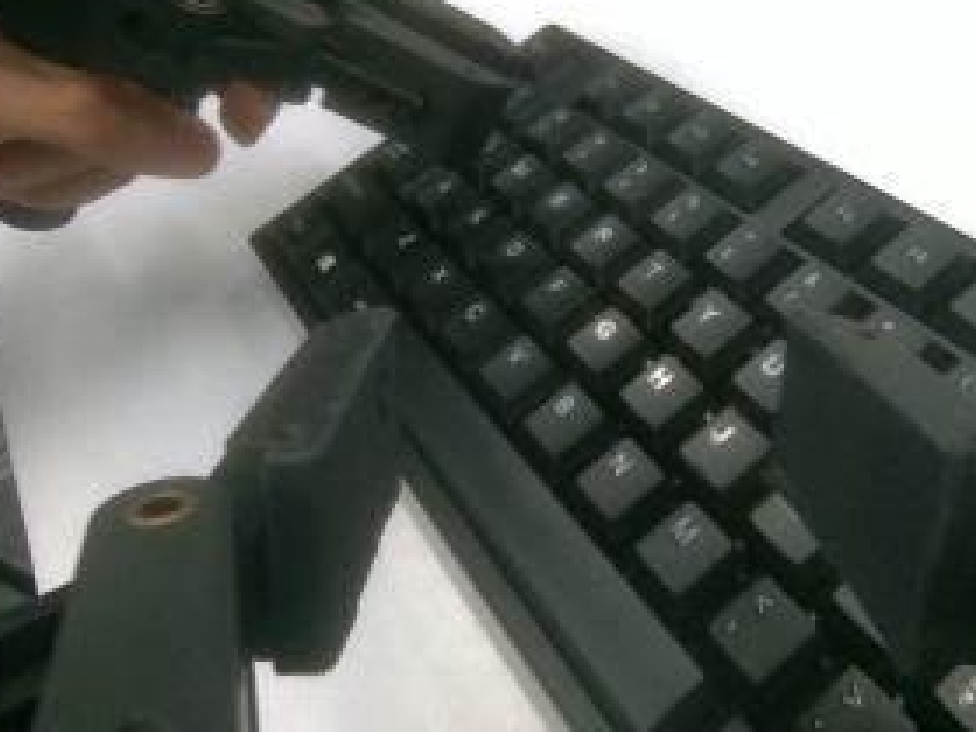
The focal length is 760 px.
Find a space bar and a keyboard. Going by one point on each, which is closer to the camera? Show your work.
Space bar: at (638, 670), depth ≈ 13.0 cm
Keyboard: at (599, 267), depth ≈ 18.6 cm
Depths: 13.0 < 18.6
Answer: space bar
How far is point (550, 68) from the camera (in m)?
0.248
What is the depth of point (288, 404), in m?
0.075
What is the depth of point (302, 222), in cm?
23.5
